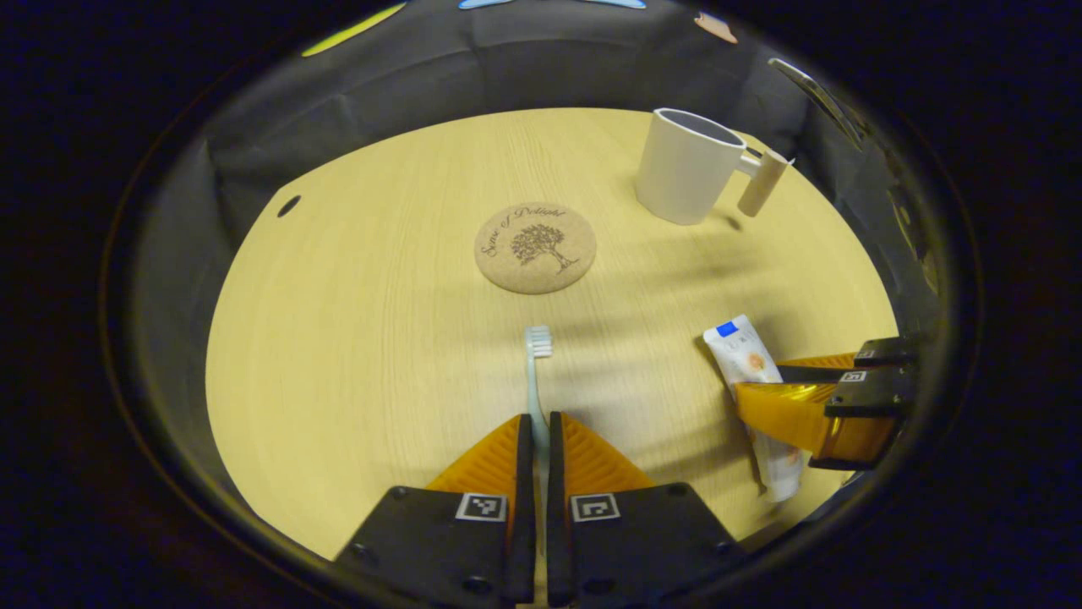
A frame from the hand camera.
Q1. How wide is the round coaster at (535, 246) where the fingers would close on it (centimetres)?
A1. about 9.1 cm

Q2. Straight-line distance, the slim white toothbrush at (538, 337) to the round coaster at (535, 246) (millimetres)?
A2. about 77 mm

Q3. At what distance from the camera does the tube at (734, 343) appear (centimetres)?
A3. about 14.3 cm

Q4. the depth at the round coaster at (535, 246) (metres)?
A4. about 0.192 m

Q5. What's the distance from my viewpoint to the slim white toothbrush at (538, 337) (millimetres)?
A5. about 166 mm

